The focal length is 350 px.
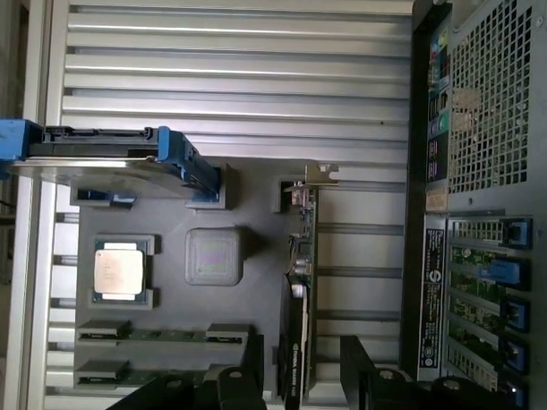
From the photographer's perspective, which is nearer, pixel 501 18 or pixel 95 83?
pixel 501 18

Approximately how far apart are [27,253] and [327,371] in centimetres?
30.0

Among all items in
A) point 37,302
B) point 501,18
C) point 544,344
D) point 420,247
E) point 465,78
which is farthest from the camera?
point 37,302

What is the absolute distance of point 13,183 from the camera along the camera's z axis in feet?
3.730

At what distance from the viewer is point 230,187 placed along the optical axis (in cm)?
30.3

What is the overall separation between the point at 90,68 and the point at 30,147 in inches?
8.03

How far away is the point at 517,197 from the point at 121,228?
30.1 centimetres

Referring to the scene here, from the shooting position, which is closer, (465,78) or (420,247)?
(465,78)

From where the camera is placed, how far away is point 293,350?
0.242 m

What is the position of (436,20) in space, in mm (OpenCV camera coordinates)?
(135, -153, 291)

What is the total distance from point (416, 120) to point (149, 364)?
1.053ft

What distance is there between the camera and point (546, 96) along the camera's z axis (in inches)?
6.63

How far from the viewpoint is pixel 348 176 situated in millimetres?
328

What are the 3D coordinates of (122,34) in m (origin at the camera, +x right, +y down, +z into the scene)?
(-0.145, -0.164, 0.338)

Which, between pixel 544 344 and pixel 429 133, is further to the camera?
pixel 429 133

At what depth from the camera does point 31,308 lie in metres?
0.332

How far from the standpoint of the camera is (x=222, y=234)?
18.0 centimetres

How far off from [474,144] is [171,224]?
0.249 m

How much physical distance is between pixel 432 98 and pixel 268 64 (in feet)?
0.497

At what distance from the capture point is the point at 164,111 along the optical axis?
0.334 metres

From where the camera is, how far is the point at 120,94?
336 mm

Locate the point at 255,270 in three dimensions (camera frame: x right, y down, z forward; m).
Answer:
(-0.016, 0.059, 0.318)

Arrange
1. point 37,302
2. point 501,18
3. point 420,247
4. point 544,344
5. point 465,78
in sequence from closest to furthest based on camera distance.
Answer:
1. point 544,344
2. point 501,18
3. point 465,78
4. point 420,247
5. point 37,302
